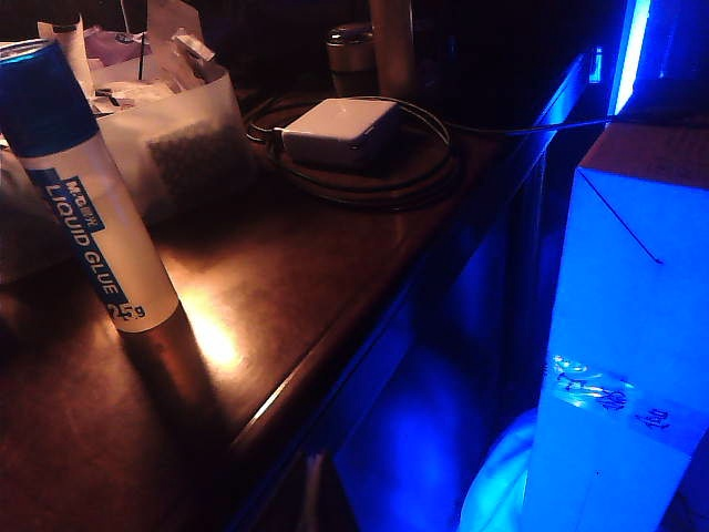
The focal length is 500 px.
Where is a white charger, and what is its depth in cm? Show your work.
Position in the image: (343, 132)
Edges: (281, 133), (392, 133)
Apparent size = 392 - 281 = 111 px
Physical size ~ 9.4 cm
Depth = focal length * physical size / apparent size = 500 * 9.4 / 111 = 42.3 cm
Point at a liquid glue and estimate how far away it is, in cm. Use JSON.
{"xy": [48, 122], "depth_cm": 21.5}
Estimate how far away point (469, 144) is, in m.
0.42
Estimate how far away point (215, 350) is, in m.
0.27
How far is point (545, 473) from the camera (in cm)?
48.8
